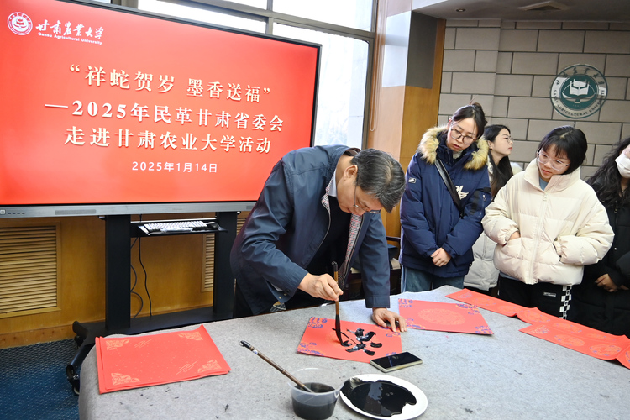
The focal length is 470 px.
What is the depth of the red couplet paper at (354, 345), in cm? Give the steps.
Edges: (302, 335), (402, 349)
Real size parallel to the image plane ~ 29.3 cm
Size in the image = sqrt((402 - 302)**2 + (349 - 335)**2) = 101 px
Depth = focal length * real size / size in the image = 470 * 29.3 / 101 = 136.3 cm
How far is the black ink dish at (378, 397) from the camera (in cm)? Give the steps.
Edges: (341, 392), (416, 399)
Real size parallel to the image plane ~ 17.0 cm
Size in the image = sqrt((416 - 341)**2 + (399 - 392)**2) = 75 px
Depth = focal length * real size / size in the image = 470 * 17.0 / 75 = 106.5 cm
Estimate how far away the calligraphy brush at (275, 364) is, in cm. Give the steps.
Edges: (240, 340), (311, 392)
Real size parallel to the image plane ~ 20.3 cm
Size in the image = sqrt((311 - 240)**2 + (392 - 340)**2) = 88 px
Depth = focal length * real size / size in the image = 470 * 20.3 / 88 = 108.4 cm
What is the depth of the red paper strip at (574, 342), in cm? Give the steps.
Edges: (529, 325), (621, 350)
Real size parallel to the image plane ~ 29.7 cm
Size in the image = sqrt((621 - 529)**2 + (350 - 325)**2) = 95 px
Depth = focal length * real size / size in the image = 470 * 29.7 / 95 = 146.9 cm
